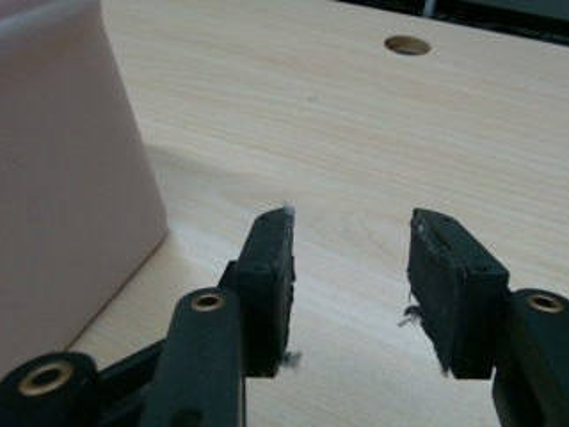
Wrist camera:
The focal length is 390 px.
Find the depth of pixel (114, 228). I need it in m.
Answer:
0.186 m
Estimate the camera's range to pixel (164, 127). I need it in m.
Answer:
0.301 m
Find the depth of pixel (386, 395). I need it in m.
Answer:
0.165 m
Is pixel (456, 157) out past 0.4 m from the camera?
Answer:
nope
